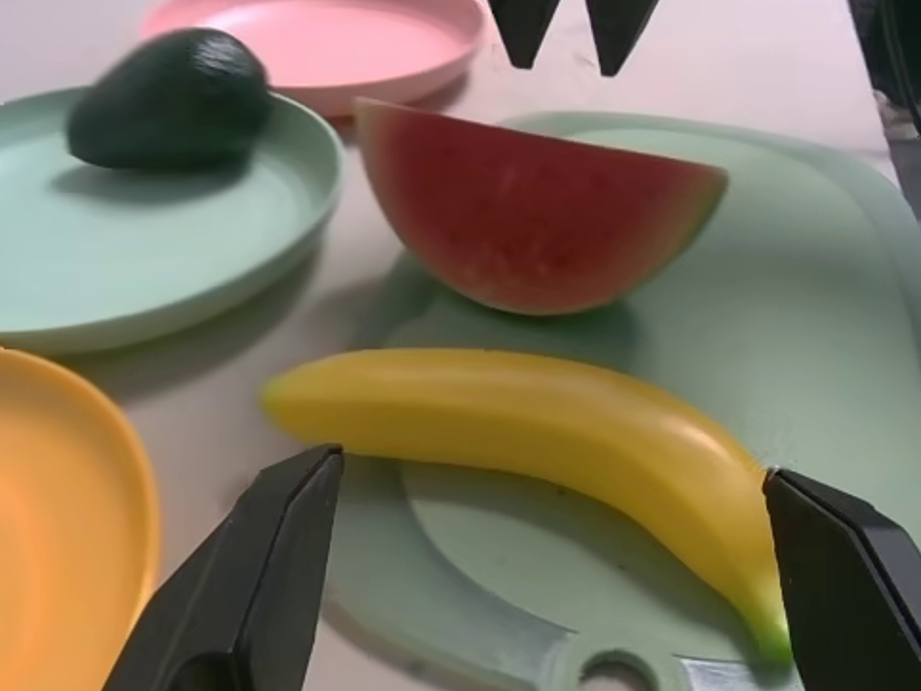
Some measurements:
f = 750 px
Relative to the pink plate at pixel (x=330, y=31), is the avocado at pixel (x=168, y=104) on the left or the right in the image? left
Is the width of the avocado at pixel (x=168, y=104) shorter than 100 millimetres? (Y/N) Y
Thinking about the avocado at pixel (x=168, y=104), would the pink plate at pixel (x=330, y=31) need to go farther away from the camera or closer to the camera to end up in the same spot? closer
